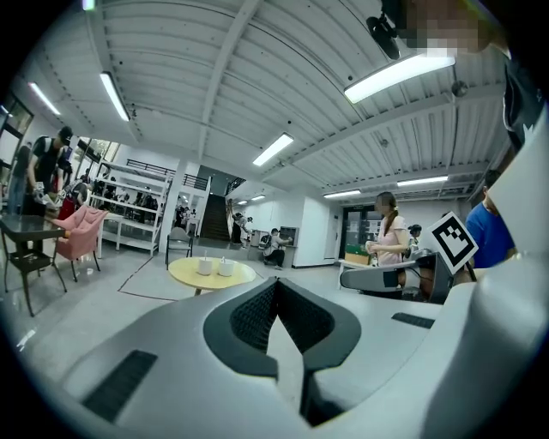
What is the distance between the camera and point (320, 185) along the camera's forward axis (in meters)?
4.55

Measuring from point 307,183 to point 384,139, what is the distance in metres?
2.88

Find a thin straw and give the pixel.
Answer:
(205, 256)

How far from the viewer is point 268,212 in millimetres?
5880

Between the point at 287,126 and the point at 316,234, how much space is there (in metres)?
3.72

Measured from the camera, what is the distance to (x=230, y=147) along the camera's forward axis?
9.873 feet

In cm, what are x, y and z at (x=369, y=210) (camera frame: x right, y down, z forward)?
(399.7, -29.3, 483.0)

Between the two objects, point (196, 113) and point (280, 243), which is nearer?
point (196, 113)

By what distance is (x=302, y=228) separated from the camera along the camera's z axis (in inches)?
169.49

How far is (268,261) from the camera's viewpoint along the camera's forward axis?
407.3 centimetres

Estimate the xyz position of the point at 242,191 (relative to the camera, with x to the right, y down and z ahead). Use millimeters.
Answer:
(-1616, -1253, 6112)

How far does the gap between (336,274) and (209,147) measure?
5.52 metres

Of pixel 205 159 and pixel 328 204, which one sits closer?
pixel 205 159

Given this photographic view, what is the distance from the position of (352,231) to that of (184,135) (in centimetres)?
689.1

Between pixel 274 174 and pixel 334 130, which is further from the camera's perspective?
pixel 274 174

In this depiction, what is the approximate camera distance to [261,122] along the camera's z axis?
6.908 ft

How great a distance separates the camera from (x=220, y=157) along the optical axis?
357.7cm

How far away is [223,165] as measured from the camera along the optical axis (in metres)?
3.82
